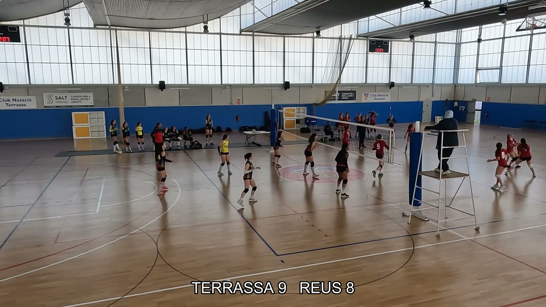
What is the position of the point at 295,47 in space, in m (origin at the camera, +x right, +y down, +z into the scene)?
(1.98, -9.32, 33.41)

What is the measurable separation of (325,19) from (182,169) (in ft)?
50.5

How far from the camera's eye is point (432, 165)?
57.0 ft

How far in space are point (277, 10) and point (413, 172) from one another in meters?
20.1

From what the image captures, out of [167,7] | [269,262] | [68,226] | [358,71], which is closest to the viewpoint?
[269,262]

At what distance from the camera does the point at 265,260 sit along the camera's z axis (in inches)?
307

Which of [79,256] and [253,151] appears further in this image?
[253,151]

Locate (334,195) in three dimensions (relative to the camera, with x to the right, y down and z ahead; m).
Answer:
(2.04, 1.39, 12.52)

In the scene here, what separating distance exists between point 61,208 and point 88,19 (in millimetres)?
20967

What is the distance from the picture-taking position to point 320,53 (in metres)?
34.3

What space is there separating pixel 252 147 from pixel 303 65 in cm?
1386

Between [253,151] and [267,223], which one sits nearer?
[267,223]

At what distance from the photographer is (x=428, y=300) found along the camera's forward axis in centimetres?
632

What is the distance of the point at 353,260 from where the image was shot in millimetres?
7801

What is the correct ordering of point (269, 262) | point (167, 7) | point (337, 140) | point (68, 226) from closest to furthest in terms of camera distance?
point (269, 262)
point (68, 226)
point (167, 7)
point (337, 140)

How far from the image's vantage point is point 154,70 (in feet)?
96.6

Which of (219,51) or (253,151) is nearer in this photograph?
(253,151)

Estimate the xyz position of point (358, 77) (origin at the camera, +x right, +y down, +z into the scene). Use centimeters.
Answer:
(812, -722, 3609)

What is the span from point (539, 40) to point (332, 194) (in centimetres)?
3023

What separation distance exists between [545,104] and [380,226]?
99.1 feet

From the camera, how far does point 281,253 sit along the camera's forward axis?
816 centimetres

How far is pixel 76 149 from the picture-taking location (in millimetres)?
22359

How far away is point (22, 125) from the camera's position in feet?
87.4
